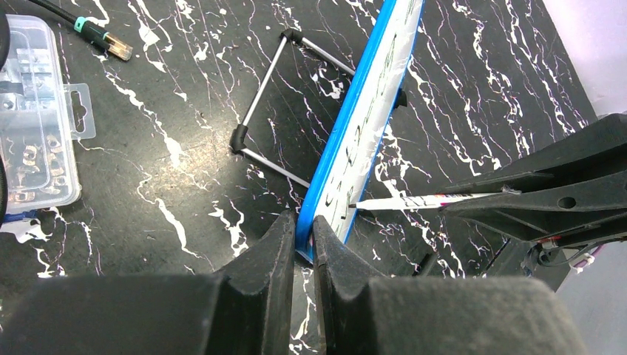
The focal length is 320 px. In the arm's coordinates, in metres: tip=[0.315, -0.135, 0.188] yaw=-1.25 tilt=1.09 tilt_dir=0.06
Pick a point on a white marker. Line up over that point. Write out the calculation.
White marker: pixel (418, 203)
Where the gripper would land: (225, 224)
Offset right in the picture: about 0.126 m
Offset up in the picture: about 0.016 m
Picture right, in the arm's axes = (cos(yaw), sin(yaw)) = (cos(-1.25), sin(-1.25)) = (0.315, -0.949)
Picture up, in the arm's axes = (-sin(yaw), cos(yaw)) = (0.949, 0.315)
Move = offset right * picture right + offset up * picture up = 0.126 * (0.315, -0.949) + 0.016 * (0.949, 0.315) = (0.055, -0.115) m
Goal = tip + move = (0.315, -0.135) + (0.055, -0.115) = (0.370, -0.250) m
Length of the move = sqrt(0.055^2 + (-0.115)^2) = 0.127 m
Lined up before moving (within 0.02 m)? 0.127 >= 0.02, so no
